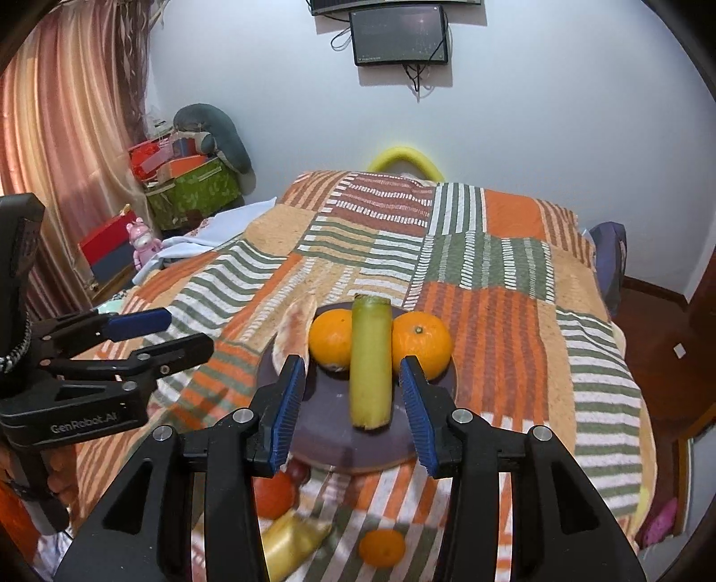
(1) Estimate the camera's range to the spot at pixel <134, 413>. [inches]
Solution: ~3.2in.
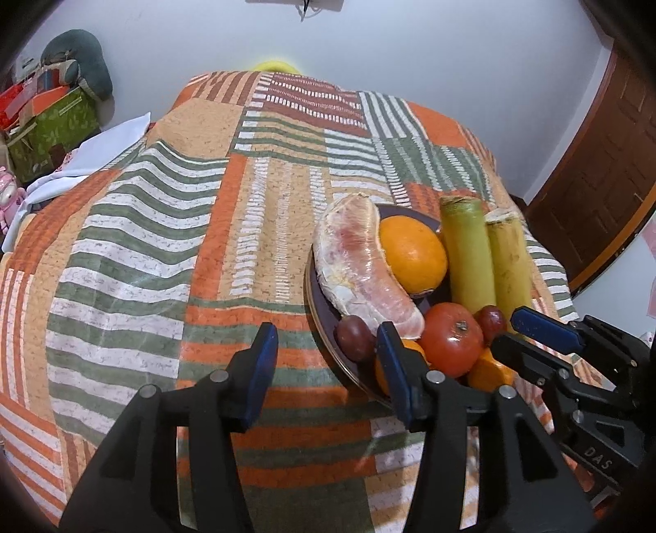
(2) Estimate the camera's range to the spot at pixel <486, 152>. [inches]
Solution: ~17.2in.
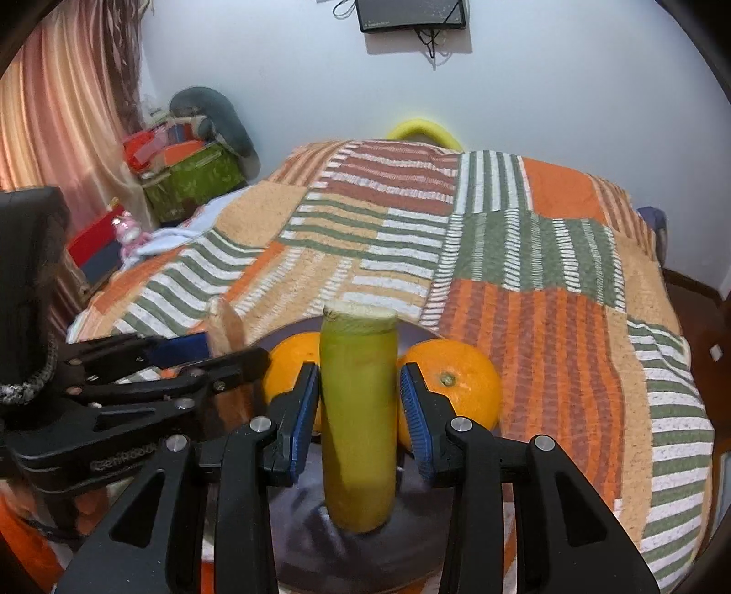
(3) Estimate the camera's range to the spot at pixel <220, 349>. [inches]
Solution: ~5.5in.
